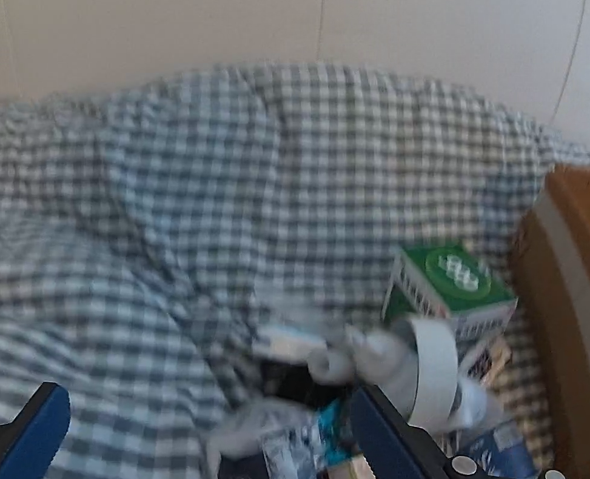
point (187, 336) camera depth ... 27 cm
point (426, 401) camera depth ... 21 cm
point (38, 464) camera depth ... 6 cm
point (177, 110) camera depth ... 34 cm
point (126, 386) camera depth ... 21 cm
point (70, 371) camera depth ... 20 cm
